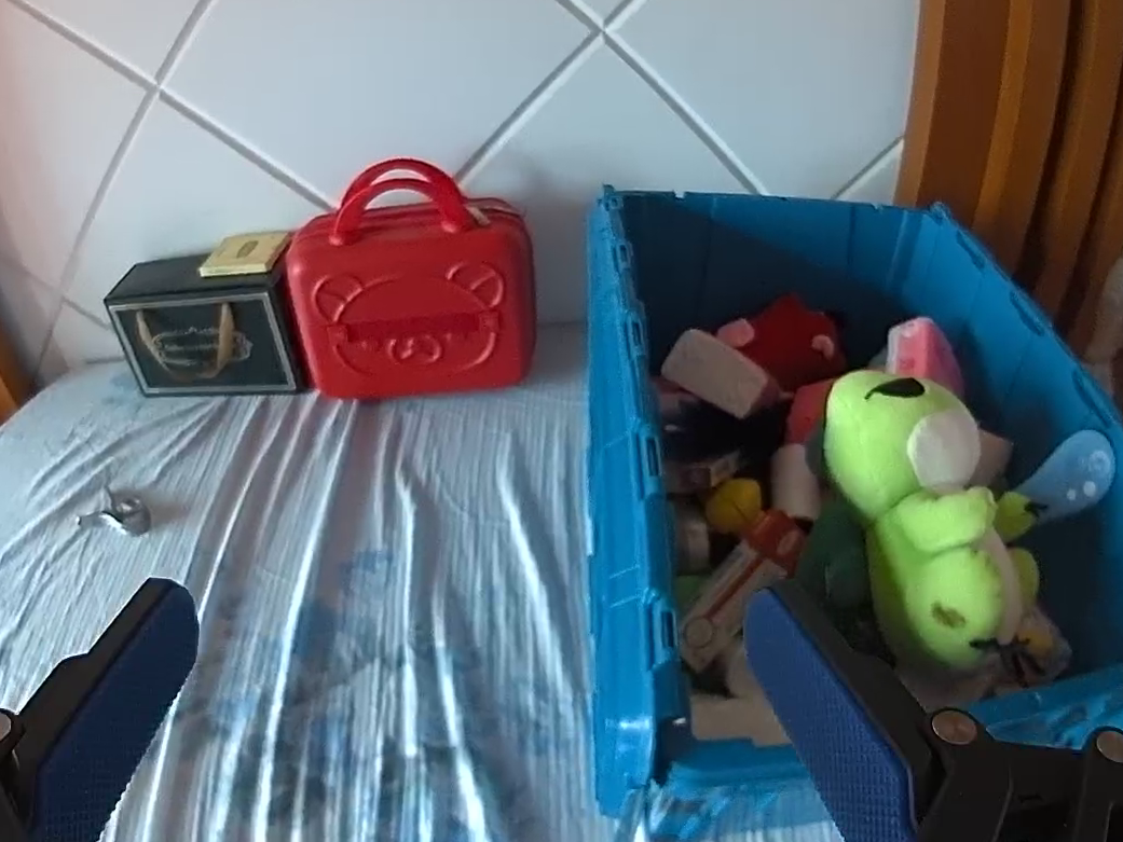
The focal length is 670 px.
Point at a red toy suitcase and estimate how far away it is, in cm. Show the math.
Location: (410, 299)
Opposite edges: (288, 287), (532, 266)
Size in pixels = sqrt((532 - 288)^2 + (287 - 266)^2) = 245 px
Real size ≈ 29.1 cm
Depth = focal length * real size / size in pixels = 670 * 29.1 / 245 = 79.6 cm
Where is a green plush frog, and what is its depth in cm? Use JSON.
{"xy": [902, 444], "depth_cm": 33.7}
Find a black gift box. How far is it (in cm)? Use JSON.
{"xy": [194, 332], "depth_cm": 85.2}
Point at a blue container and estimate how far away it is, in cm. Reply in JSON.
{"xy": [728, 274], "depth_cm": 69.3}
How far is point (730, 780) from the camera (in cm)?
22.5
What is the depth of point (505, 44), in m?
0.754
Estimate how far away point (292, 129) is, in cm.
82.1
